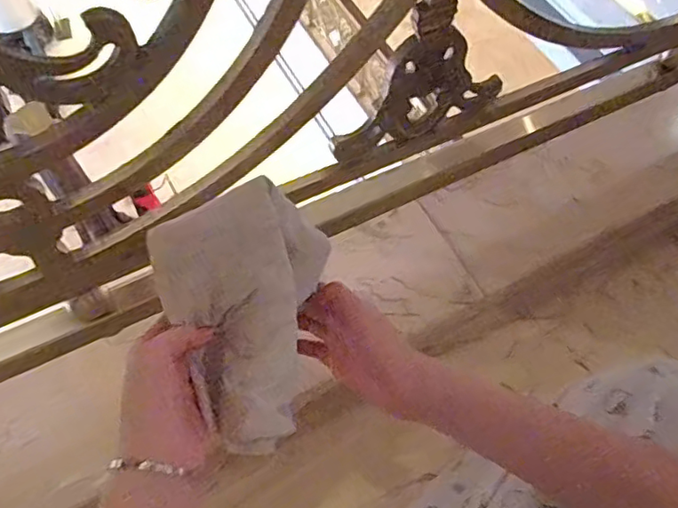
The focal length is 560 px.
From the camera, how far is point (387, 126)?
0.46 m

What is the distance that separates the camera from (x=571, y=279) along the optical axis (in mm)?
709

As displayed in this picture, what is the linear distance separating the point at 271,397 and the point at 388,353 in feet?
0.31

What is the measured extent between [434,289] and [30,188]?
413mm

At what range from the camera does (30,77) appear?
29.1 centimetres

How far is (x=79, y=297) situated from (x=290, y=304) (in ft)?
0.57

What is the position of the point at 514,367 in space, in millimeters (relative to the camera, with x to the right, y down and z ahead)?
(206, 132, 648)

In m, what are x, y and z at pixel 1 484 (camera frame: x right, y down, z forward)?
(-0.315, 0.216, 0.546)

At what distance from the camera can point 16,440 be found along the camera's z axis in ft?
1.84

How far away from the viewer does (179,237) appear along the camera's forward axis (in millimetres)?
385

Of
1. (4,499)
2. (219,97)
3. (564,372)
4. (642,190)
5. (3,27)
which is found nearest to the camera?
(3,27)

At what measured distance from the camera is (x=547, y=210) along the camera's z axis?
713 millimetres

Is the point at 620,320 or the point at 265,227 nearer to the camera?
the point at 265,227

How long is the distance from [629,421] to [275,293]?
282mm

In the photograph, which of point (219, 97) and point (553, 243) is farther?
point (553, 243)

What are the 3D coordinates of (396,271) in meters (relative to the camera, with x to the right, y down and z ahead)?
(0.067, 0.020, 0.644)

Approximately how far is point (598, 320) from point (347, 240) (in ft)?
1.09

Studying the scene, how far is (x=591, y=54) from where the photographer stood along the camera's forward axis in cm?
50.0

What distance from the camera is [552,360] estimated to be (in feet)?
2.17

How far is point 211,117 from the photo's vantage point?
1.209 feet

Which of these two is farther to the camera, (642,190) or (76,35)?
(642,190)

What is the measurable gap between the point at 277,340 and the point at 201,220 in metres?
0.10

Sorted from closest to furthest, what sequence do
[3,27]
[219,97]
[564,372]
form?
[3,27] < [219,97] < [564,372]
